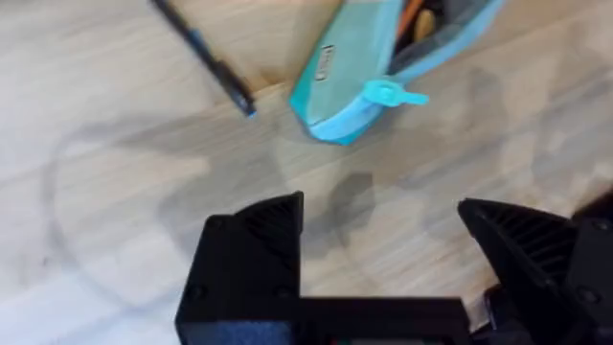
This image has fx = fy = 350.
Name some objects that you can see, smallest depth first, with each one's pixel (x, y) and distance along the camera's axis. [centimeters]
1. teal pencil case: [361, 67], 26.9 cm
2. black pen: [239, 94], 31.9 cm

